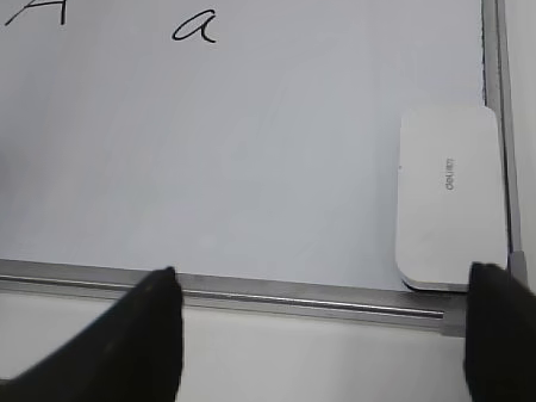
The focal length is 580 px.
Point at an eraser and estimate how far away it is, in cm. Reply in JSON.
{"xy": [449, 197], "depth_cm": 34.7}
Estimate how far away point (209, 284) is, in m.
0.370
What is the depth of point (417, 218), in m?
0.342
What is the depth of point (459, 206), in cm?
34.3
